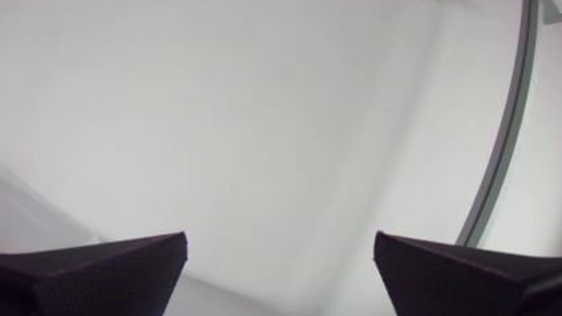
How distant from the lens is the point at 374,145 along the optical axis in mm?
772

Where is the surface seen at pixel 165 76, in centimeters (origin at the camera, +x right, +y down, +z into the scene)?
(-27.5, -19.5, 66.5)

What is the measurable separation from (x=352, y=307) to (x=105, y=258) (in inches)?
35.54

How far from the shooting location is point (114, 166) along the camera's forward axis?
66.5cm

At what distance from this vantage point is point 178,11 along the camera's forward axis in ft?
2.138

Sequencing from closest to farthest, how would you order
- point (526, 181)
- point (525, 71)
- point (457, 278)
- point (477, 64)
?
point (457, 278)
point (525, 71)
point (477, 64)
point (526, 181)

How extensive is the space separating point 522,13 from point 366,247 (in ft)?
2.735

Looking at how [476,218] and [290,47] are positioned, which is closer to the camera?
[476,218]

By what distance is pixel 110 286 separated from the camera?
0.205ft

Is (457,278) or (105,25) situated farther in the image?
(105,25)

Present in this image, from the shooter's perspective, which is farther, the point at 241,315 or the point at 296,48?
the point at 296,48

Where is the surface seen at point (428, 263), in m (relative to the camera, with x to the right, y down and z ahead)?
(0.041, 0.030, 0.074)

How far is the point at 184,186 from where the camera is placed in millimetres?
700

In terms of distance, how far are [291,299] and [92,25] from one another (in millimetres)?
911

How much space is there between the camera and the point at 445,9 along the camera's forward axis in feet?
2.542

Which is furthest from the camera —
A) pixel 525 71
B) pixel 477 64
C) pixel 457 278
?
pixel 477 64

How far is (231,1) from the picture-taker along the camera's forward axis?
672mm

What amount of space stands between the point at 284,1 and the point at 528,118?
67.8 centimetres

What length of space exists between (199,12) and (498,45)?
996 mm

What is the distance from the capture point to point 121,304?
0.066m

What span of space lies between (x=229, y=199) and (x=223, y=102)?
233mm

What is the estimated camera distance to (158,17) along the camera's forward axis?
0.645 metres

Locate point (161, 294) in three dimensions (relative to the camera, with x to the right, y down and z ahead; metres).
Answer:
(-0.040, 0.045, 0.088)
